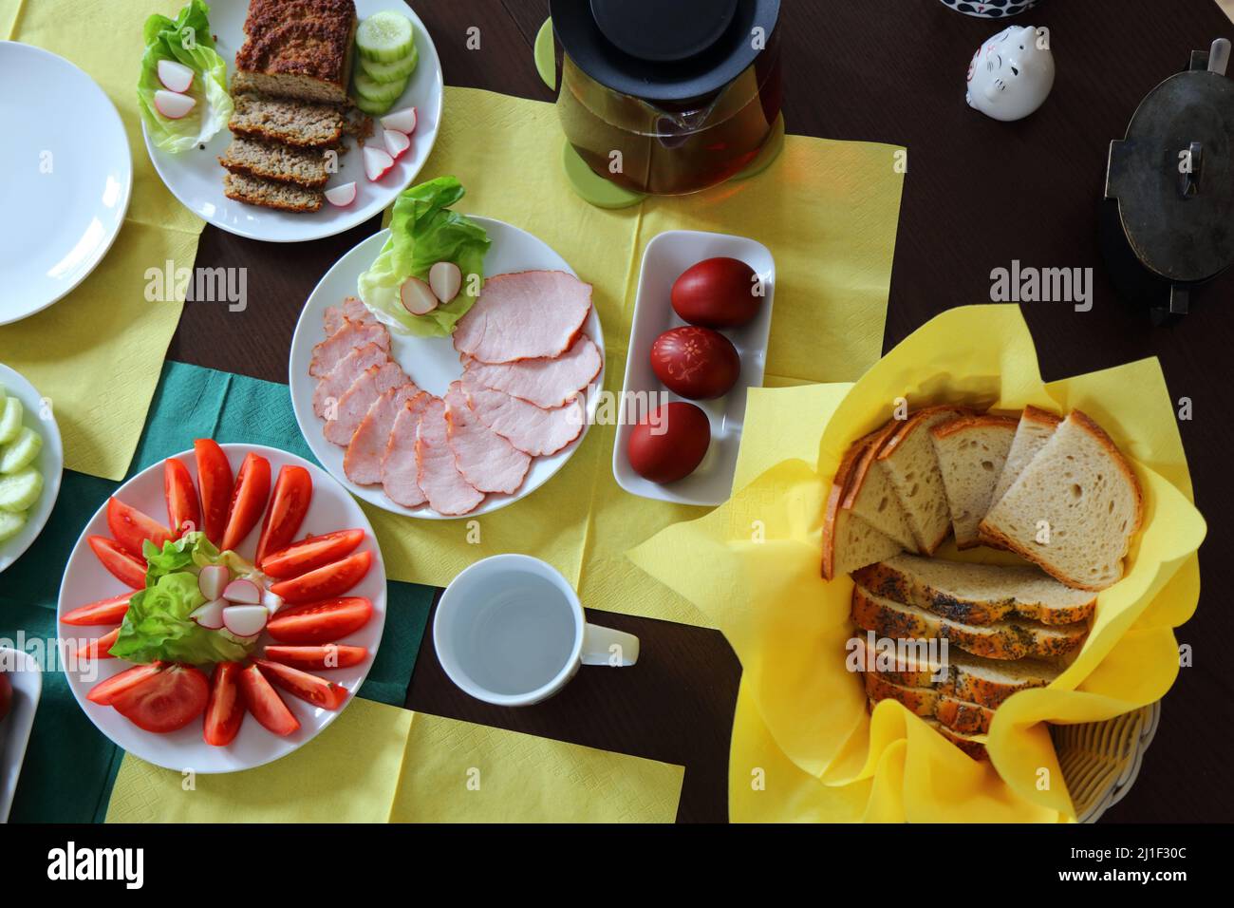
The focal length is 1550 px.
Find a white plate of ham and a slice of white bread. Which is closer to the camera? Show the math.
White plate of ham: at (452, 383), depth ≈ 93.1 cm
Slice of white bread: at (976, 590), depth ≈ 82.0 cm
Comparison: 82.0 < 93.1
Closer to the camera: slice of white bread
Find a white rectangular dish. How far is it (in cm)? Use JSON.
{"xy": [650, 388], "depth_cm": 90.8}
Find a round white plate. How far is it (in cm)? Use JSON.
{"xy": [250, 731], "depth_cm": 88.9}
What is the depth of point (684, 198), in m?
0.94
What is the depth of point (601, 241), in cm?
94.2
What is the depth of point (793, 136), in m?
0.93
